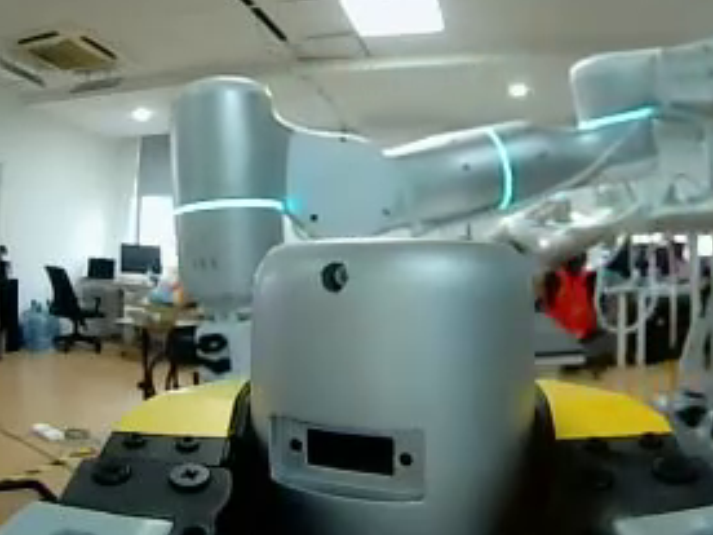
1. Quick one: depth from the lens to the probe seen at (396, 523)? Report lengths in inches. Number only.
3.2
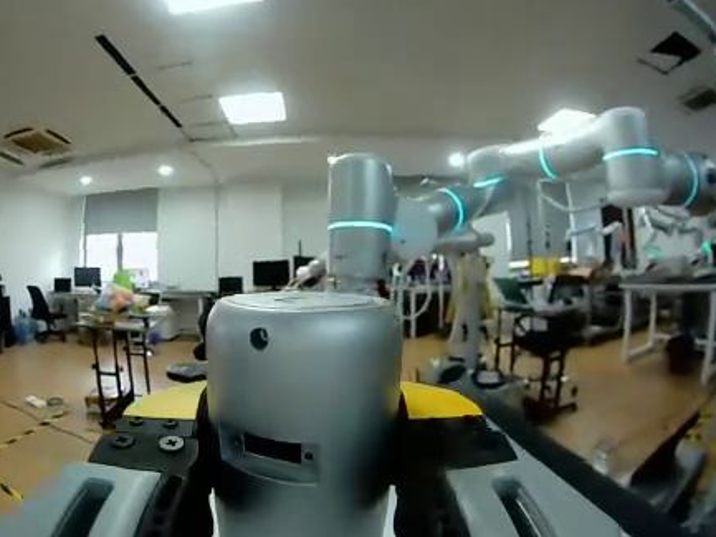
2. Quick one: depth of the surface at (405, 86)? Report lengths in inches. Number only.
114.4
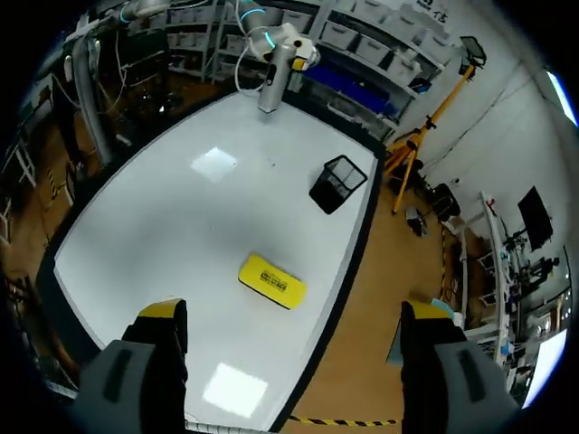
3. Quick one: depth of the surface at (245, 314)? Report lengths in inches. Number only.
11.1
